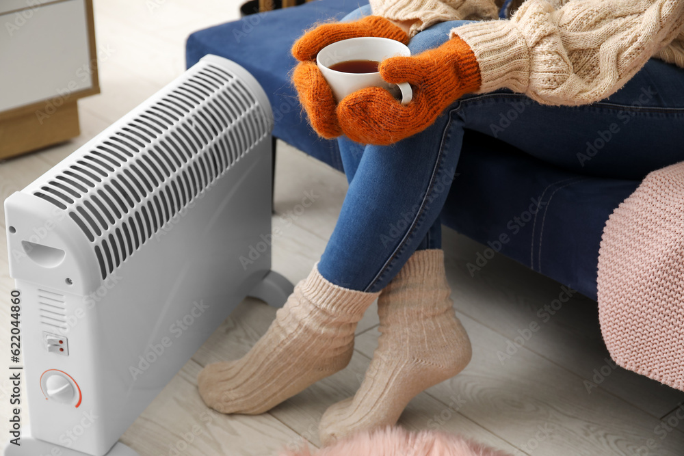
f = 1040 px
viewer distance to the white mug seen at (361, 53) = 1.196 m
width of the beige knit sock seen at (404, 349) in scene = 0.109 m
